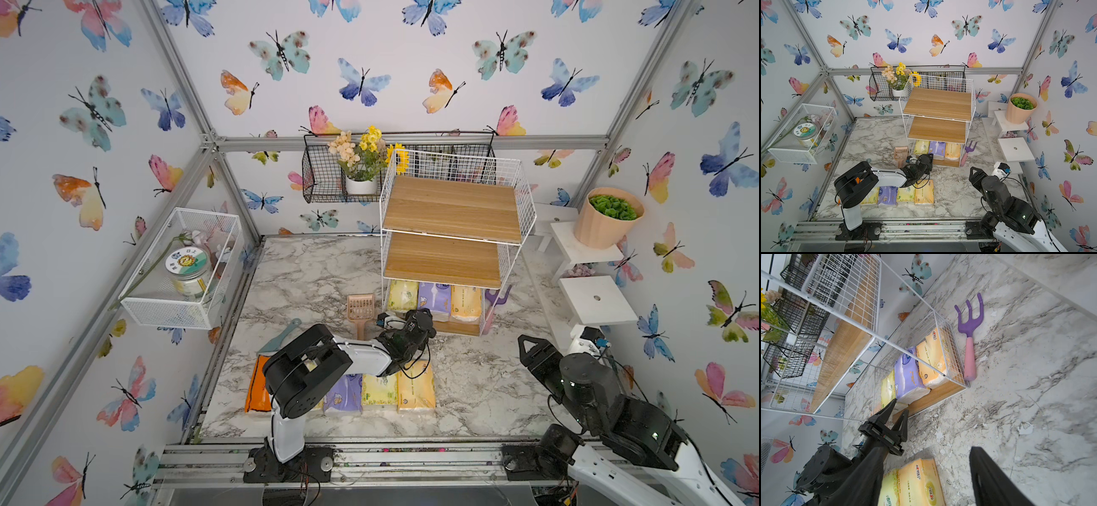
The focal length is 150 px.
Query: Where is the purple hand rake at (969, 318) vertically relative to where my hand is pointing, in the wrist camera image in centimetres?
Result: 3.5 cm up
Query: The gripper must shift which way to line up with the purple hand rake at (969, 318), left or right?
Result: right
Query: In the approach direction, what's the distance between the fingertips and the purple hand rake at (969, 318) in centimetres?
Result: 35.5 cm
